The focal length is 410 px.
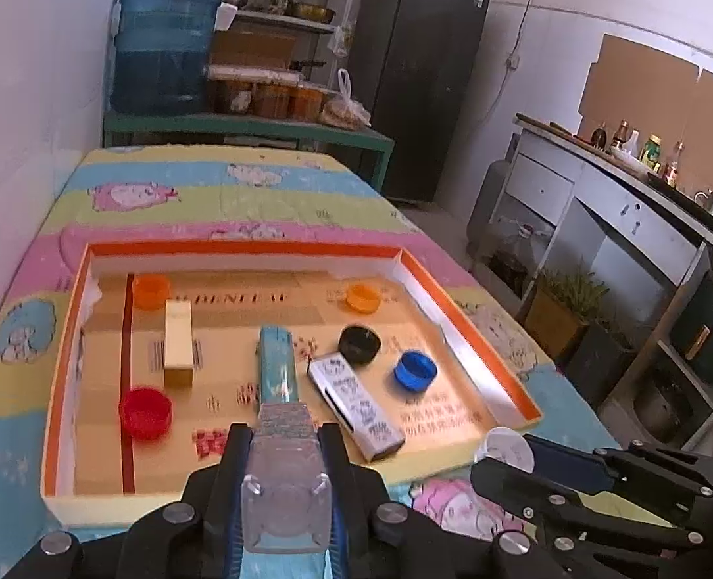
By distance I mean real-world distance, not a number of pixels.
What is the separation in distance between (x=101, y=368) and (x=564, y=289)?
146.0cm

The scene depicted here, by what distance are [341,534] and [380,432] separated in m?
0.160

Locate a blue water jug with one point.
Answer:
(163, 48)

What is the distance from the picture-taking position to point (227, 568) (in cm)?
6.1

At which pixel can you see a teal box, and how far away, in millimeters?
(277, 362), 249 millimeters

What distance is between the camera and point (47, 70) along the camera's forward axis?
31.9 cm

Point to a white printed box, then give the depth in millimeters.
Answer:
(353, 405), 241 millimeters

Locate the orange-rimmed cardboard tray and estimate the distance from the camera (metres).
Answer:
(65,370), 0.181 metres

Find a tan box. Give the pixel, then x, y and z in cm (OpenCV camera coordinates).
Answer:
(179, 342), at (-10.7, 3.2, 22.7)

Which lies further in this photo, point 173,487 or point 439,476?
point 439,476

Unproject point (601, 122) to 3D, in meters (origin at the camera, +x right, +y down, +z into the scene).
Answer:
(1.178, -0.796, 1.525)

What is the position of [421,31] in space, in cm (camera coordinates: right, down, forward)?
(40.0, -135.7, 180.1)

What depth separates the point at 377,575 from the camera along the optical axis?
0.064m

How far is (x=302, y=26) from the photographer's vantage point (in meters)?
1.820

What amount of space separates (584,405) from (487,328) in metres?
0.129

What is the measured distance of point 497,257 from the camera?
5.500 feet

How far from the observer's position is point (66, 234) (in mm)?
336

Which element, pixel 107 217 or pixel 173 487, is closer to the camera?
pixel 173 487

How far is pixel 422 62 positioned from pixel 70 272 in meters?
2.119

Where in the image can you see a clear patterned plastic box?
(284,476)

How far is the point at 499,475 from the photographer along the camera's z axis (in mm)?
155

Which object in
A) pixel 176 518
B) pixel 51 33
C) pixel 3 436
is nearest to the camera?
pixel 176 518

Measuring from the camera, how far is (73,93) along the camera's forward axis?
1.525 ft
